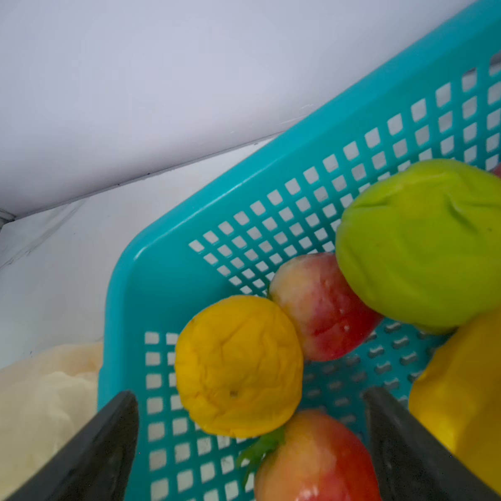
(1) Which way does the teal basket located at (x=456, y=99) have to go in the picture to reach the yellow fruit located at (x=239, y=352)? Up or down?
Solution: down
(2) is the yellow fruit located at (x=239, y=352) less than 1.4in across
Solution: no
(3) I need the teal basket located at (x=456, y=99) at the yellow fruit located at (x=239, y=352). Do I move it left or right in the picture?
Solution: left
